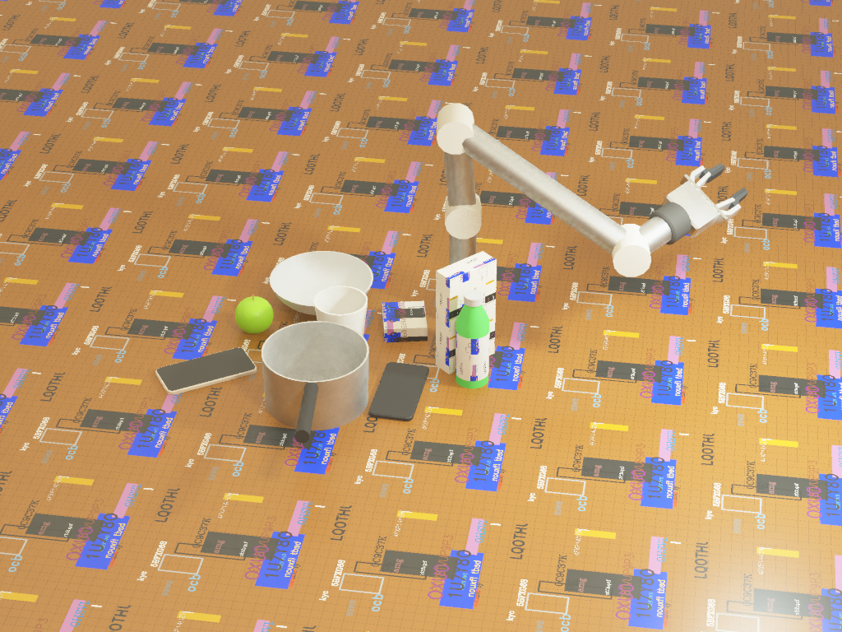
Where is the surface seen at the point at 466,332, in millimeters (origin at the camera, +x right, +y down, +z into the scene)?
(72, 25, 3061)

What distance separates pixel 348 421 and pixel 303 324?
0.603ft

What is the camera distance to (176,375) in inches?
123.46

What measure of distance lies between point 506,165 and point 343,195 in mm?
637

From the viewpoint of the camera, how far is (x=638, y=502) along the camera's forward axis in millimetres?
2878

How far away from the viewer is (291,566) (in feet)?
9.047

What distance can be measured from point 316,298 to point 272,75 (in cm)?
103.5

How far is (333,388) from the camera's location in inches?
117.54

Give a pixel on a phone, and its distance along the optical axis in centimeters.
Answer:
(205, 370), 314.7 centimeters

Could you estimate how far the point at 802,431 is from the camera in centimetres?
302.4

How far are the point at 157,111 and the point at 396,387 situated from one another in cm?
109.1

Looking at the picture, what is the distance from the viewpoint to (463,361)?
121.86 inches

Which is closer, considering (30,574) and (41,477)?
(30,574)

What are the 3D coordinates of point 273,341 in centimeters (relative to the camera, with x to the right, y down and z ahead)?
(-23.6, 4.1, 308.5)

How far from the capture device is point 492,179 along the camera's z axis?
3689mm

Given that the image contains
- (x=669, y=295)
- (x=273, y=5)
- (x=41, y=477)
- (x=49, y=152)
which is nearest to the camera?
(x=41, y=477)

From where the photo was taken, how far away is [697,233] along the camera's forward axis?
3097 millimetres
